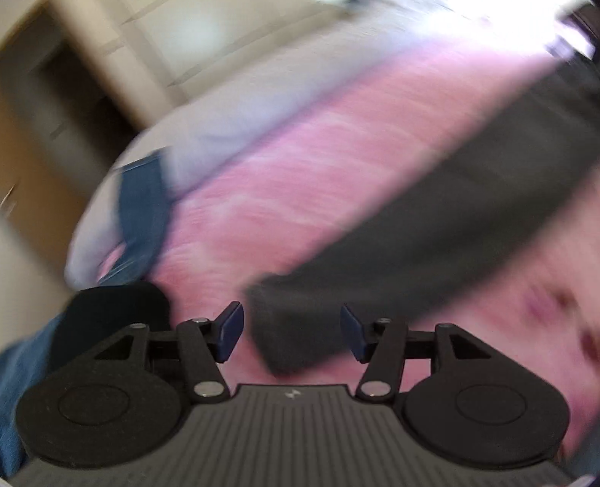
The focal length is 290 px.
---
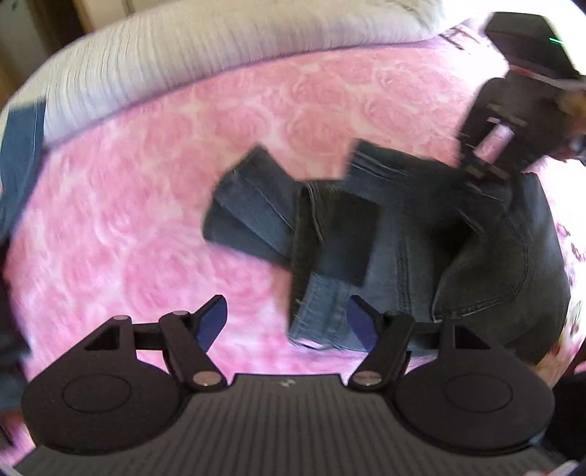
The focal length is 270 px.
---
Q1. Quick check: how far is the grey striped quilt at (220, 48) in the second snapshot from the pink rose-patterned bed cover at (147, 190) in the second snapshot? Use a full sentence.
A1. The grey striped quilt at (220, 48) in the second snapshot and the pink rose-patterned bed cover at (147, 190) in the second snapshot are 0.333 m apart.

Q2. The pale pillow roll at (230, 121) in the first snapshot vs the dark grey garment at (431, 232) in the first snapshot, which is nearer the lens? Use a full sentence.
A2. In the depth comparison of the pale pillow roll at (230, 121) in the first snapshot and the dark grey garment at (431, 232) in the first snapshot, the closer one is the dark grey garment.

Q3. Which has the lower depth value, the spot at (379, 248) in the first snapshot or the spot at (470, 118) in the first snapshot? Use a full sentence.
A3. Of the spot at (470, 118) in the first snapshot and the spot at (379, 248) in the first snapshot, the one nearer the lens is the spot at (379, 248) in the first snapshot.

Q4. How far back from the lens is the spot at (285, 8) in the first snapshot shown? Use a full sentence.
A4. From the lens, the spot at (285, 8) in the first snapshot shown is about 1.299 m away.

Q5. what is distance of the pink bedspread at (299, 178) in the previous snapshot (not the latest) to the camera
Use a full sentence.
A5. The distance from the camera to the pink bedspread at (299, 178) in the previous snapshot (not the latest) comes out to 0.444 m.

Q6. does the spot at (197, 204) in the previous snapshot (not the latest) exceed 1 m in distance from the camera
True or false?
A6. False

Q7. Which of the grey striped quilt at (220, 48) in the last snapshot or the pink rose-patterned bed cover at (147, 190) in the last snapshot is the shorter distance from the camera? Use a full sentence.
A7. Depth-wise, of the grey striped quilt at (220, 48) in the last snapshot and the pink rose-patterned bed cover at (147, 190) in the last snapshot, the nearer is the pink rose-patterned bed cover.

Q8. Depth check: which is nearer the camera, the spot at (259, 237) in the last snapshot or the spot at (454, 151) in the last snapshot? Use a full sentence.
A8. Between the spot at (259, 237) in the last snapshot and the spot at (454, 151) in the last snapshot, the one more in the foreground is the spot at (259, 237) in the last snapshot.

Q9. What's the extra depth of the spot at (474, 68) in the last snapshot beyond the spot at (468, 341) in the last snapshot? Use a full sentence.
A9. The range offset of the spot at (474, 68) in the last snapshot beyond the spot at (468, 341) in the last snapshot is 0.465 m.

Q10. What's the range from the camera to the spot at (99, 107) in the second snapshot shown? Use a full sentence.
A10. The spot at (99, 107) in the second snapshot shown is at a depth of 0.430 m.

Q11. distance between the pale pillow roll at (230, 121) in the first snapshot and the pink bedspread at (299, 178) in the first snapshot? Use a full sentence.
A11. The distance separating the pale pillow roll at (230, 121) in the first snapshot and the pink bedspread at (299, 178) in the first snapshot is roughly 0.246 m.

